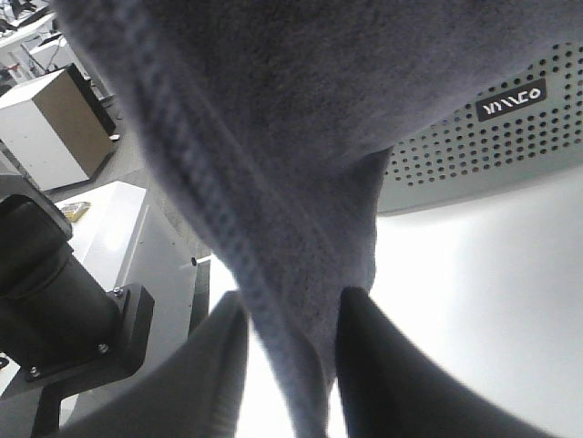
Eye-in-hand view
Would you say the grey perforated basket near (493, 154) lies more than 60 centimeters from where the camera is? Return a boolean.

False

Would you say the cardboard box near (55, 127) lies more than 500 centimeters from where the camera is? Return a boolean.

False

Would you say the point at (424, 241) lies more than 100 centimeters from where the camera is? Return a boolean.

False

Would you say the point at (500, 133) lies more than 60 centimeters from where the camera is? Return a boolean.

False

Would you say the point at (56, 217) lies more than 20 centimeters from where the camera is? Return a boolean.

True

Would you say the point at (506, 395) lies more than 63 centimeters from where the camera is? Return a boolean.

False

